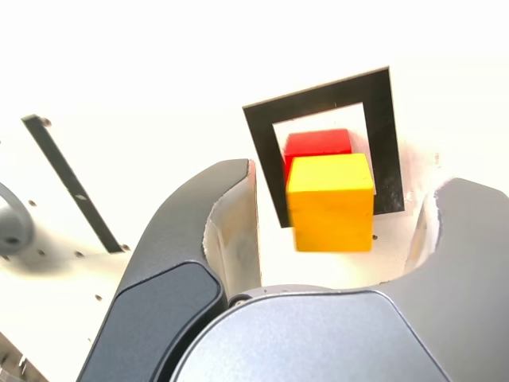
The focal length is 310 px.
23mm: is the yellow cube near (329, 189) wider than that? Yes or no? -> yes
Distance from the red cube near (326, 142) to the black strip near (33, 122), in mm? -> 245mm
Please tell me the depth of the yellow cube near (329, 189) as seen from the camera. Give it in mm. -> 149mm
